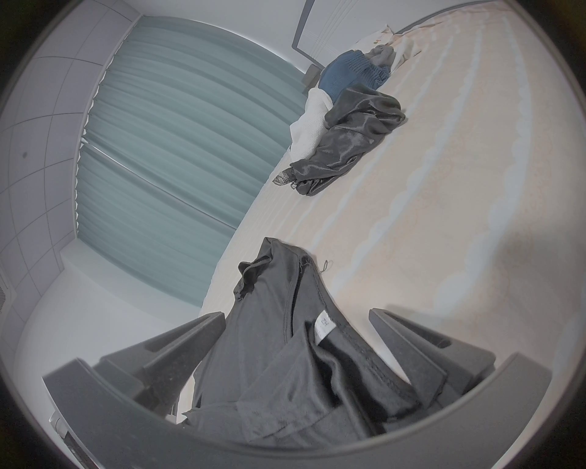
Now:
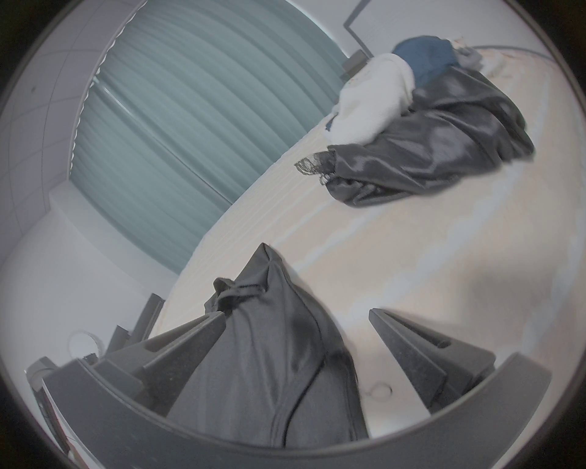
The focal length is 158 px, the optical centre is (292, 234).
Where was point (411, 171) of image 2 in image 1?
[331, 165]
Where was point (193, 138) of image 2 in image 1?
[188, 178]
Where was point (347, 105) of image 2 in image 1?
[295, 135]
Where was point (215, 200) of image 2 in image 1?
[219, 229]
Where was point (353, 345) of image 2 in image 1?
[315, 257]
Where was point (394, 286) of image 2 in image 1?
[328, 223]
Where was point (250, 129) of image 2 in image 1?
[236, 159]
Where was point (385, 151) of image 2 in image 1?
[319, 157]
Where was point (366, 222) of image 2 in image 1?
[317, 201]
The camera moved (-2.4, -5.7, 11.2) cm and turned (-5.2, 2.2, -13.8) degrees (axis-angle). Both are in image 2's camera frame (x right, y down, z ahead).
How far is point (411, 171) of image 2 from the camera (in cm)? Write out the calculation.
Same point in image 1: (331, 165)
Lens distortion: too large to triangulate
Depth by eye ≈ 11.1 cm
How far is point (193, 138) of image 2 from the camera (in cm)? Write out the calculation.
Same point in image 1: (188, 178)
Lens distortion: too large to triangulate
Depth by eye ≈ 115.4 cm
